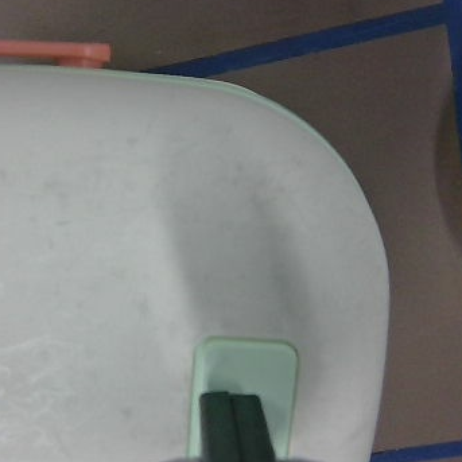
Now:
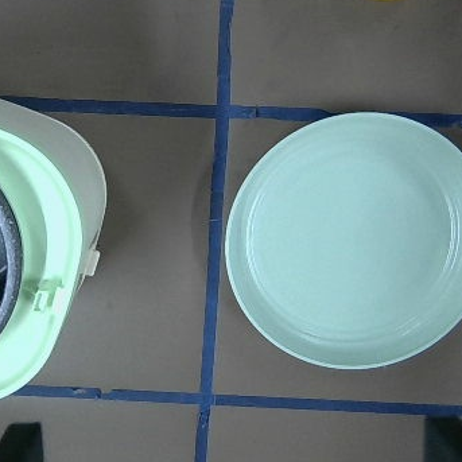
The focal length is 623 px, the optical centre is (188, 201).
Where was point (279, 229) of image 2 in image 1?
out of view
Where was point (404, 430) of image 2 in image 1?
out of view
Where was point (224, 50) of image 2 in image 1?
out of view
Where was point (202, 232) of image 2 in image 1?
[457, 200]
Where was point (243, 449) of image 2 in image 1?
out of view
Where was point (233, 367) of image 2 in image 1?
out of view
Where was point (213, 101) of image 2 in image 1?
out of view
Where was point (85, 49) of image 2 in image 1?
out of view
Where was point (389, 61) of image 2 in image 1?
out of view
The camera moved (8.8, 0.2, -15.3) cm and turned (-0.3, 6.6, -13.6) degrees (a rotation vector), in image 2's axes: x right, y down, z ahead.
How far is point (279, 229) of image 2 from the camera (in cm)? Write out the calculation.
In image 1: out of view, so can't triangulate
Depth ≈ 47.8 cm
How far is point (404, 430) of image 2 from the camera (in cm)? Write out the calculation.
In image 1: out of view, so can't triangulate
Depth ≈ 52.4 cm
